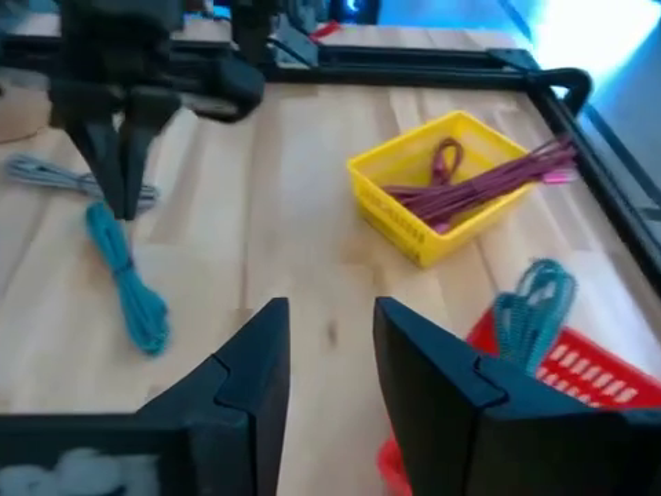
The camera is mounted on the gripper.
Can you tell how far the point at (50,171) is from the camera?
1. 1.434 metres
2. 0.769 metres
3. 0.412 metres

3

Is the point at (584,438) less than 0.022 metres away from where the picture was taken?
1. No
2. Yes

1

